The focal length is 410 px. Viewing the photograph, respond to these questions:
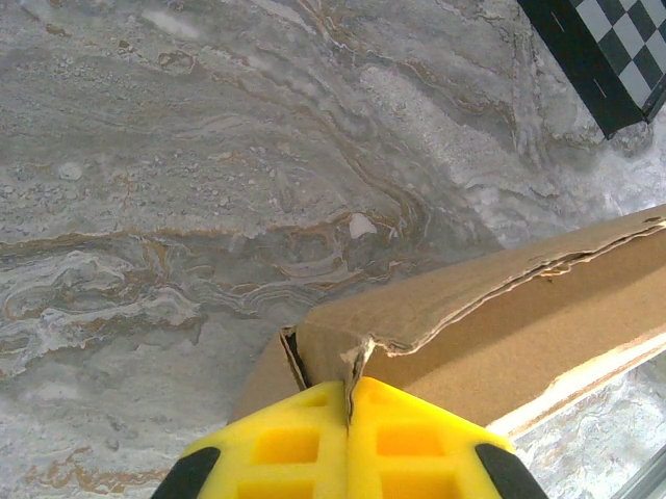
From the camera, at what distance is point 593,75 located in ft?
1.36

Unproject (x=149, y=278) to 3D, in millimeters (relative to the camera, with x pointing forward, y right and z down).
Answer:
(229, -106, 16)

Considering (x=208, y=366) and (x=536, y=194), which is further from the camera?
(x=536, y=194)

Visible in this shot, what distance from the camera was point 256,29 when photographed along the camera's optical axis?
28.3 cm

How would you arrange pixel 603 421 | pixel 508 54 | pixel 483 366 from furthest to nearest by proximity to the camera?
1. pixel 508 54
2. pixel 603 421
3. pixel 483 366

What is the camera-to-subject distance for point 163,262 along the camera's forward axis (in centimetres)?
23.3

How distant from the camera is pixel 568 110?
42.4cm

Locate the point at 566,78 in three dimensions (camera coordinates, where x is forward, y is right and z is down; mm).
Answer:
(432, 245, -184)

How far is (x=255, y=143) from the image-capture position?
0.27 meters

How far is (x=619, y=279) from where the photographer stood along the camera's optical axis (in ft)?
0.52

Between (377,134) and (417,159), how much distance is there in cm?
4.0

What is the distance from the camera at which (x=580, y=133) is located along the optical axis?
16.78 inches

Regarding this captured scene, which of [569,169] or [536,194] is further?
[569,169]

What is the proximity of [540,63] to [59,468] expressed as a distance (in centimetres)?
50.7

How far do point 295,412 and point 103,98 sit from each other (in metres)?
0.23

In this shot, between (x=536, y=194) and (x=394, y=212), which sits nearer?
(x=394, y=212)

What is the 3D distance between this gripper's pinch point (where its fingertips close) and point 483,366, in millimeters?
59

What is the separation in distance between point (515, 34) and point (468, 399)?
40.9 cm

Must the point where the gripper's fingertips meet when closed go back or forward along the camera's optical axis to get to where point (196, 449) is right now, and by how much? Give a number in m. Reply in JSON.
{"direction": "back", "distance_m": 0.029}

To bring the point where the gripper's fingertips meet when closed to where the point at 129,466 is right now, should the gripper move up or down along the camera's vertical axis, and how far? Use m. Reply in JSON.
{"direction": "down", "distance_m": 0.077}

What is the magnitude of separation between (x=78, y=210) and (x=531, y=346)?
228 mm

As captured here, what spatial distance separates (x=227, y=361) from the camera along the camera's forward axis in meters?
0.24

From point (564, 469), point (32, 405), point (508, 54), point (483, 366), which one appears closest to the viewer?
point (483, 366)

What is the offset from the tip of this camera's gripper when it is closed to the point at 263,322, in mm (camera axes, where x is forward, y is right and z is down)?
(160, -47, 10)

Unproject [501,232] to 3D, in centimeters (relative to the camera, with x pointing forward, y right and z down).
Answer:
(35.2, 14.1, -1.5)

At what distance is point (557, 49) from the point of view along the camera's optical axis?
16.61 inches

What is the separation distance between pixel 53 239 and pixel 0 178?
3.9cm
